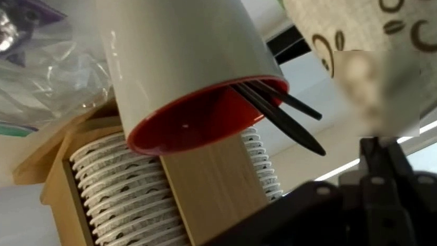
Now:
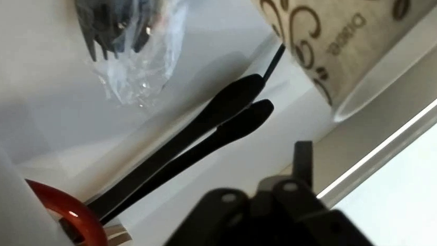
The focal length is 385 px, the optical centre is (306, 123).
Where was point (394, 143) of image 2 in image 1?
out of view
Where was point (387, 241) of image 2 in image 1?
out of view
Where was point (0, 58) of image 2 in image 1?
out of view
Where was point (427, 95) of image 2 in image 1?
out of view
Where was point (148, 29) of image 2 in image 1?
out of view
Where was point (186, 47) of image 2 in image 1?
out of view
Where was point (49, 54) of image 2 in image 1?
out of view
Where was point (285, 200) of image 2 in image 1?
on the gripper
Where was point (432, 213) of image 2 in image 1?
out of view
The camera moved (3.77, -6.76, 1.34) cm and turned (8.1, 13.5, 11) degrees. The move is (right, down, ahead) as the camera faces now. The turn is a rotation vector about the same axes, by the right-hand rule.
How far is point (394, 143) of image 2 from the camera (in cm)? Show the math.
Same point in image 1: out of view, so can't triangulate
Estimated depth: about 106.5 cm
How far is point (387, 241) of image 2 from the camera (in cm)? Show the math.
Same point in image 1: out of view, so can't triangulate
Estimated depth: about 106.6 cm
